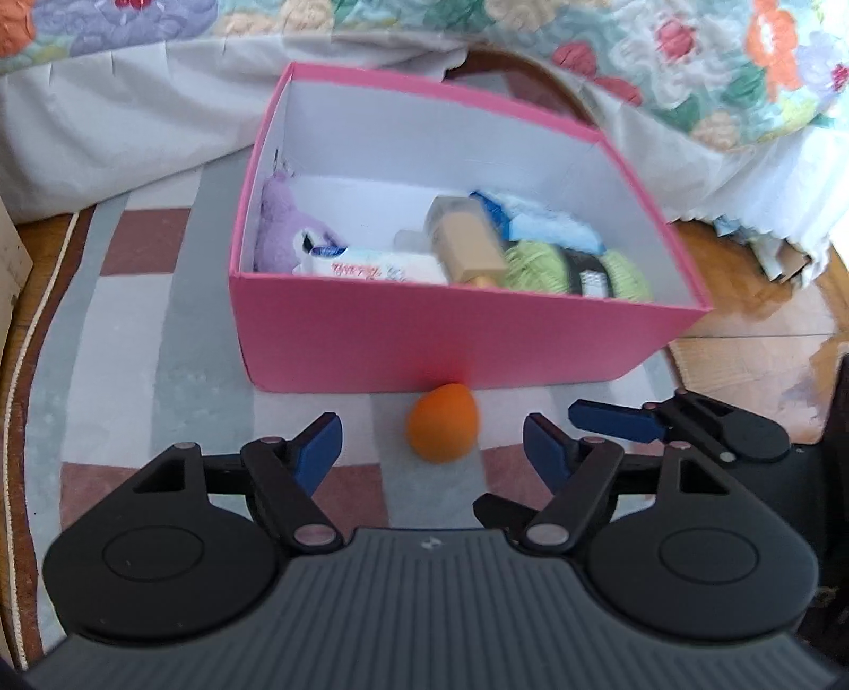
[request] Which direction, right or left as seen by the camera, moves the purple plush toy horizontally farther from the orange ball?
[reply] left
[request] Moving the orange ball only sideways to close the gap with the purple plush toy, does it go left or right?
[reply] left
